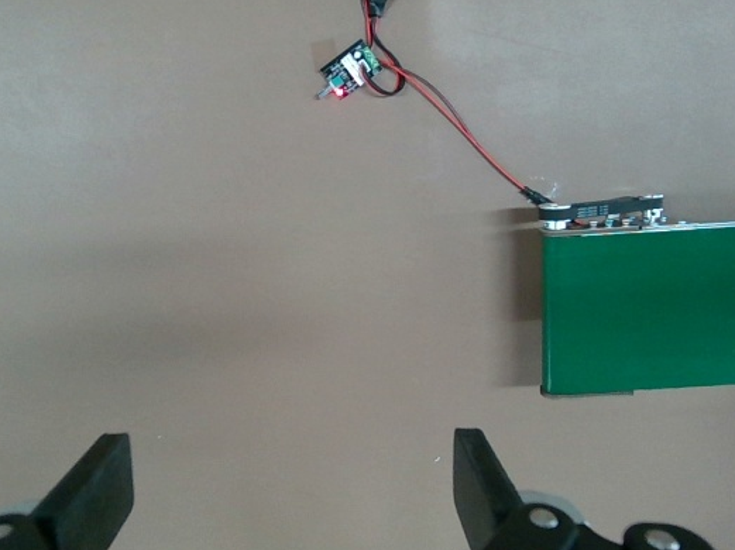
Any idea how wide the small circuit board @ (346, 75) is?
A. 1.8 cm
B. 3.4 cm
B
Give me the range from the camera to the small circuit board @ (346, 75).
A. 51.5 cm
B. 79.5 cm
A
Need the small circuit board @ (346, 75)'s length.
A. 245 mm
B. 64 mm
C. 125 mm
B
